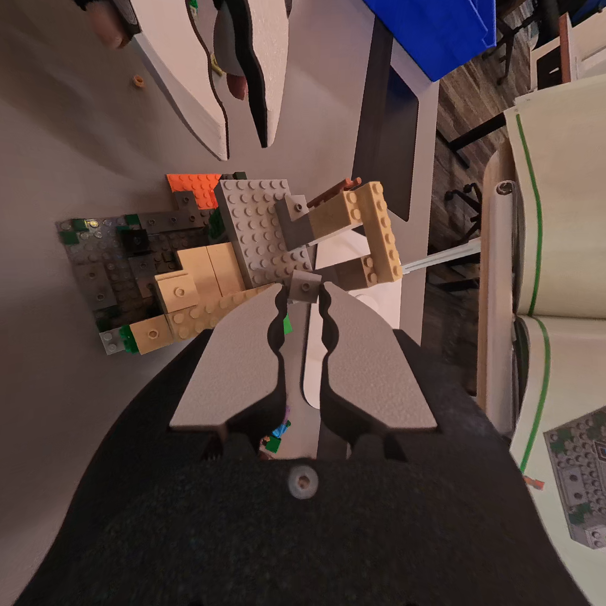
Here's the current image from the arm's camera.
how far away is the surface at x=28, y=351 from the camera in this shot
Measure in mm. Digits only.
164
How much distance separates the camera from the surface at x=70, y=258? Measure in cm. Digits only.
17.6
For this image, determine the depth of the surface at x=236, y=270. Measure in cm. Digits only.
15.7
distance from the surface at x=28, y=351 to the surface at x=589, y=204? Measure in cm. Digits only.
37.2
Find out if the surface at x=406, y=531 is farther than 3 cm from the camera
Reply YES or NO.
YES
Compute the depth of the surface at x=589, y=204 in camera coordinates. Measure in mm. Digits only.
163
